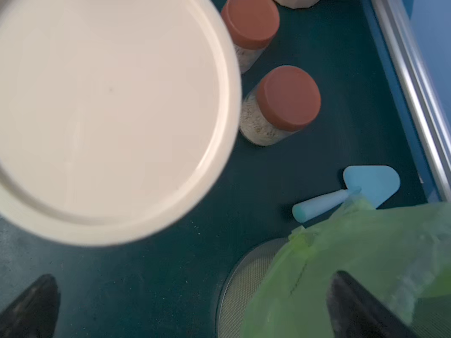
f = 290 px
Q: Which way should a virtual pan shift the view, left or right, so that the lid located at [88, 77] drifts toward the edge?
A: Right.
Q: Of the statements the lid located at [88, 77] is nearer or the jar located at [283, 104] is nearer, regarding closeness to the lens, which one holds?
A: The lid is nearer.
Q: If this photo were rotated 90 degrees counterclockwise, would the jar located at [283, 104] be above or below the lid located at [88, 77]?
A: Above.
